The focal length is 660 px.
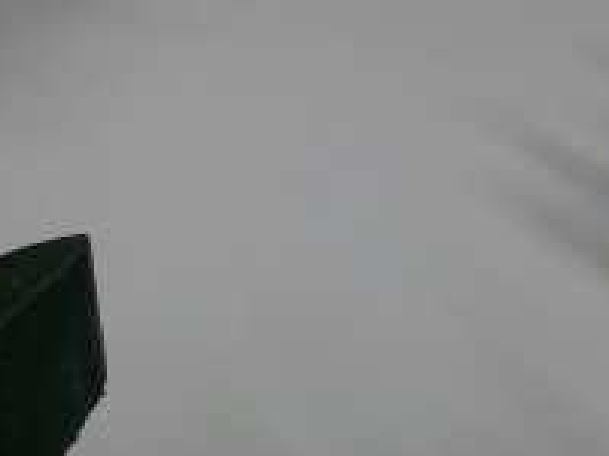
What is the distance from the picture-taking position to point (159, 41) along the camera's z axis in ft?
1.19

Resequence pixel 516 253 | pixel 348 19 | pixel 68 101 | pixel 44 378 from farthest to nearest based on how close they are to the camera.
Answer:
pixel 348 19 > pixel 68 101 > pixel 516 253 > pixel 44 378

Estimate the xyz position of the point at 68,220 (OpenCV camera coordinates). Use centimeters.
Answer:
(-8.9, -0.3, 26.2)

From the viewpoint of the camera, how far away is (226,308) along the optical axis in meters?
0.23

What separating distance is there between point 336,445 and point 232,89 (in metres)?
0.19

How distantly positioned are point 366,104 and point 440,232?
0.298 feet

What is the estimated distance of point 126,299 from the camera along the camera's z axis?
0.766ft

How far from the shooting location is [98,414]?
20.2 cm

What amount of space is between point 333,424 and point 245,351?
39 mm

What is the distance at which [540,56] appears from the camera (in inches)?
13.77

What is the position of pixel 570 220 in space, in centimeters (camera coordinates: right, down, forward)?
(10.7, -0.3, 25.7)

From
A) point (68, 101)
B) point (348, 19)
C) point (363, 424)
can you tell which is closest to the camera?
point (363, 424)

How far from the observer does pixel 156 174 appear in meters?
0.28

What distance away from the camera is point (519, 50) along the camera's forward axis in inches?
13.99

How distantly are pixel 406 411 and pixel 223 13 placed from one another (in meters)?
0.27

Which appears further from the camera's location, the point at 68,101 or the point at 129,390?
the point at 68,101

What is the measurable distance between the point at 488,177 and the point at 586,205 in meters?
0.04

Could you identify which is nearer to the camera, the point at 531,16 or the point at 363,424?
the point at 363,424

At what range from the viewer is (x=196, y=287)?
0.24m

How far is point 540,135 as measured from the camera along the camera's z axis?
0.30m

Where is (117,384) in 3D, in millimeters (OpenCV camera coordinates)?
(-57, 48, 209)

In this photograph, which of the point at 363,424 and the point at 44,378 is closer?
the point at 44,378

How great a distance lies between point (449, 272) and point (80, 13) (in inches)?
10.56
